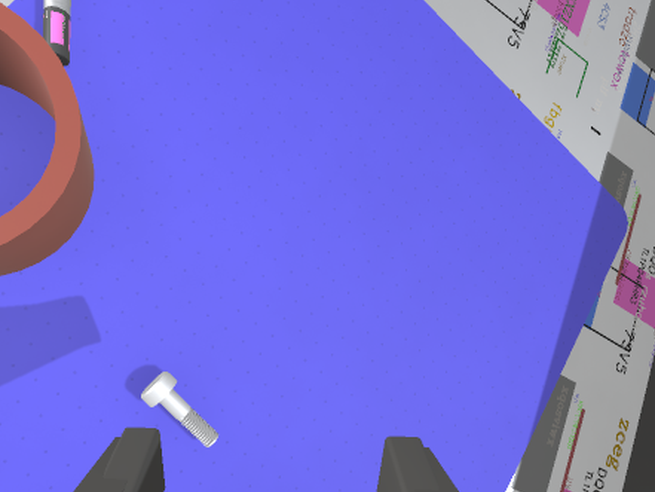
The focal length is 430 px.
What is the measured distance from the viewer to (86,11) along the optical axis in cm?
19.4

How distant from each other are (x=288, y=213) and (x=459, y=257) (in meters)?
0.106

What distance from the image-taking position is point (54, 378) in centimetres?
16.2

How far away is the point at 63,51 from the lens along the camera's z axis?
0.582 feet

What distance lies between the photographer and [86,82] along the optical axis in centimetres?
18.8

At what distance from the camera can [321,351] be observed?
214 mm

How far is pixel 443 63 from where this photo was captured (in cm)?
27.7

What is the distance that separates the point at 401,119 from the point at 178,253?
0.147m

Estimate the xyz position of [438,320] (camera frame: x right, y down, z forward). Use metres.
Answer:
(0.061, 0.043, 0.247)

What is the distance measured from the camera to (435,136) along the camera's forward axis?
26.6 cm

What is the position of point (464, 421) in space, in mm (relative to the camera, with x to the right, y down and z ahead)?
(75, 99, 243)

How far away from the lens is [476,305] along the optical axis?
25.9cm

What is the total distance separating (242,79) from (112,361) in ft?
0.492

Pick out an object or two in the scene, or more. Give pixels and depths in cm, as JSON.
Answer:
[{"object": "battery", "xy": [57, 6], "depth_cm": 17.9}, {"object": "bolt", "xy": [178, 408], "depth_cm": 17.0}]
